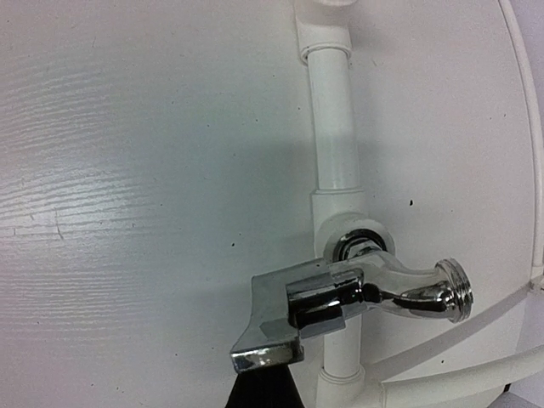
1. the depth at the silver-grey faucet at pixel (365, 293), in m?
I'd estimate 0.090 m.
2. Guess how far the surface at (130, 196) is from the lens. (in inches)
The depth is 6.0 in.
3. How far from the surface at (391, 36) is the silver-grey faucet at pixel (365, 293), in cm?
Close to 22.2 cm.
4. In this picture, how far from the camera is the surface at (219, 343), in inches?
Looks like 6.7 in.
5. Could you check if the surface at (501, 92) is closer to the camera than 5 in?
No
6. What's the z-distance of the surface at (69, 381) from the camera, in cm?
I'd say 13.9 cm.
